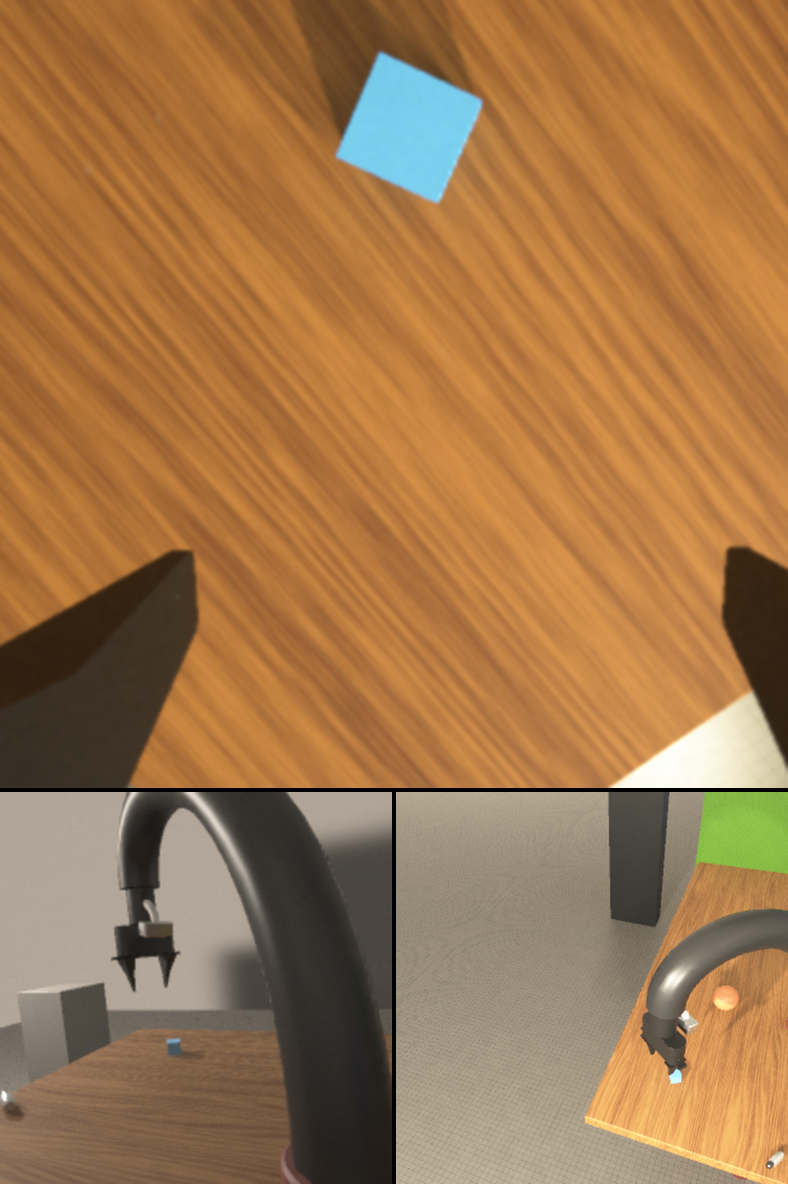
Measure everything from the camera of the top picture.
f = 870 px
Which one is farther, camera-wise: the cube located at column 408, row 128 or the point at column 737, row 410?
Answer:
point at column 737, row 410
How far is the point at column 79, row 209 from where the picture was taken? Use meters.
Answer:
0.205
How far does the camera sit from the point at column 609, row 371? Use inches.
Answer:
8.1
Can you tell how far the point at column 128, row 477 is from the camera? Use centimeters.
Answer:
22.0
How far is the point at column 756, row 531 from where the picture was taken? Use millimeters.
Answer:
212
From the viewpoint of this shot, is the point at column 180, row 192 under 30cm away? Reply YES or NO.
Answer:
YES
